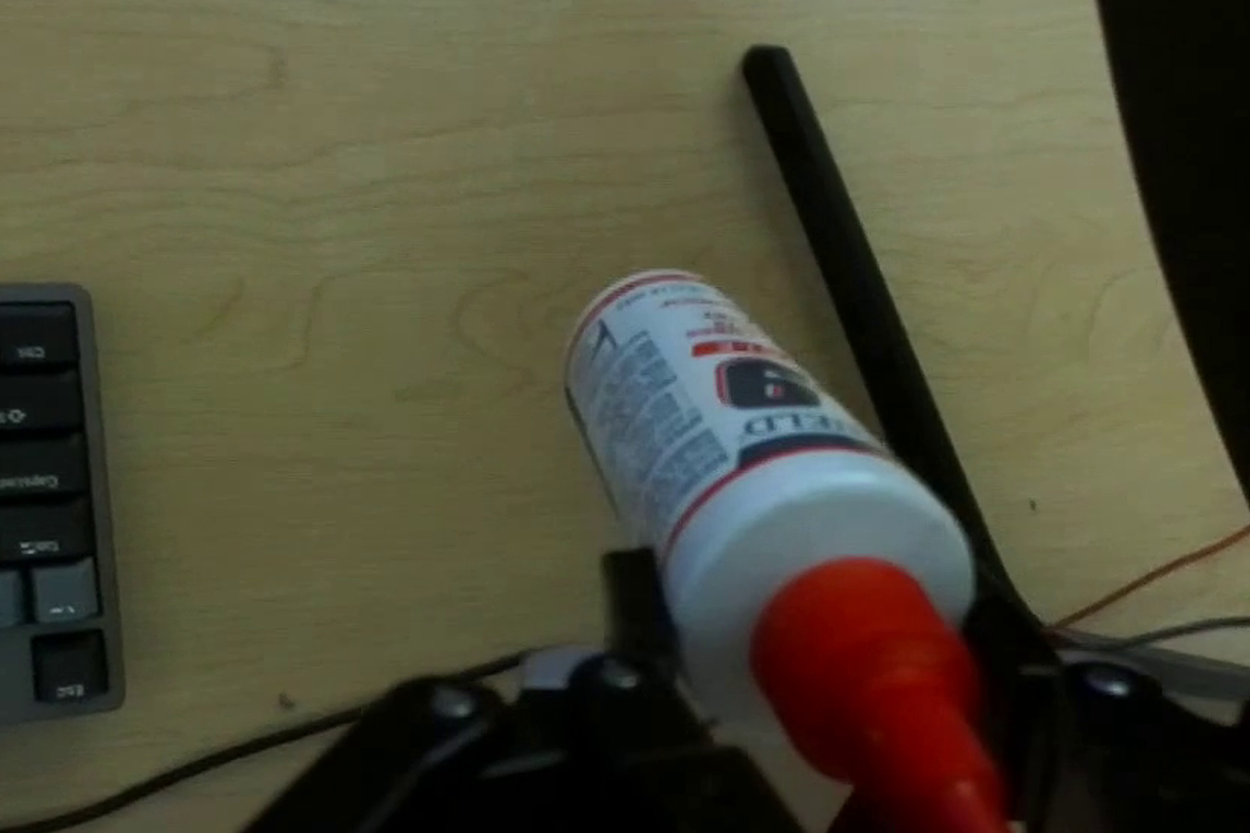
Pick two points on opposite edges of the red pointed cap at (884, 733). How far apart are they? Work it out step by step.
Real size ≈ 2.3 cm
Opposite edges: (823, 771), (977, 677)
Apparent size = √((977 - 823)² + (771 - 677)²) = 180 px
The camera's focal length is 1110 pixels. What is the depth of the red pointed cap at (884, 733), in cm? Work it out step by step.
Depth = focal length × real size / apparent size = 1110 × 2.3 / 180 = 14.2 cm
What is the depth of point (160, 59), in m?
0.35
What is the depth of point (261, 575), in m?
0.38
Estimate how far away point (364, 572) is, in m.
0.40
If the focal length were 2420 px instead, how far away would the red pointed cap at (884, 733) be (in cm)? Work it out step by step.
Depth = focal length × real size / apparent size = 2420 × 2.3 / 180 = 30.9 cm
